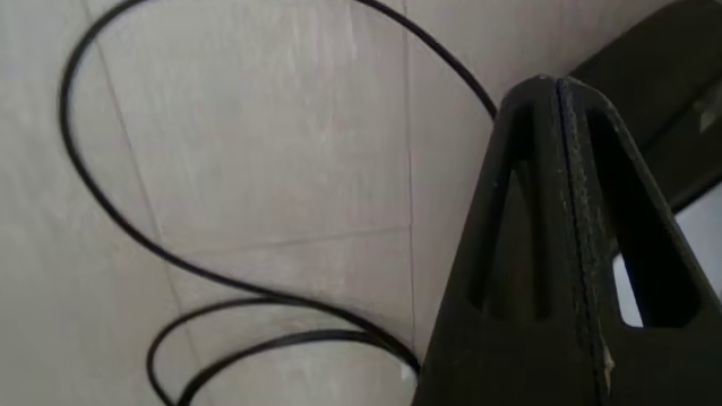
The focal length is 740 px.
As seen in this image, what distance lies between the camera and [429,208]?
64.4 centimetres

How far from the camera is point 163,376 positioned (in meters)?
0.751

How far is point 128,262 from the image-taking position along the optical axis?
2.135 ft

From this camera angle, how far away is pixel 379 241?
2.174 feet

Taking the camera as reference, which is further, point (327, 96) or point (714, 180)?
point (327, 96)

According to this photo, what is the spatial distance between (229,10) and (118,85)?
96 millimetres

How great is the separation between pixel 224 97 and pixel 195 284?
19.6 cm

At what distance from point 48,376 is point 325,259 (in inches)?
10.72

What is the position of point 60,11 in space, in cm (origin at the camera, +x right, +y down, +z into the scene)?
(-18.8, -12.3, 49.7)

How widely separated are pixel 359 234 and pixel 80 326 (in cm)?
25.0

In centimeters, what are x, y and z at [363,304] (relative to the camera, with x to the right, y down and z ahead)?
(0.5, 9.4, 71.4)

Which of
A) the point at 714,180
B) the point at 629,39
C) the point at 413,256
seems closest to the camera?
the point at 714,180

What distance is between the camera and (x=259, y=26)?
514mm

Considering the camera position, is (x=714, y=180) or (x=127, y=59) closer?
(x=714, y=180)

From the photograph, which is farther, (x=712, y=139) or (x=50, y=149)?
(x=50, y=149)

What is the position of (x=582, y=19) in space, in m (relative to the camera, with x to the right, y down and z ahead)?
(0.166, -0.138, 0.528)

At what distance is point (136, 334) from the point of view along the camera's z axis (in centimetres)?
70.8

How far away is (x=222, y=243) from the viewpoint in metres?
0.646

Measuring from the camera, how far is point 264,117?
1.857 ft

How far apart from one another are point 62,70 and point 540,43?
33.3 centimetres

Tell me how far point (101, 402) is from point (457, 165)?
0.415 meters

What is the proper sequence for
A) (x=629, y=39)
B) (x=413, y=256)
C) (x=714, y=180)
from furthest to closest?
(x=413, y=256), (x=629, y=39), (x=714, y=180)

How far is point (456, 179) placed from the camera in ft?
2.034
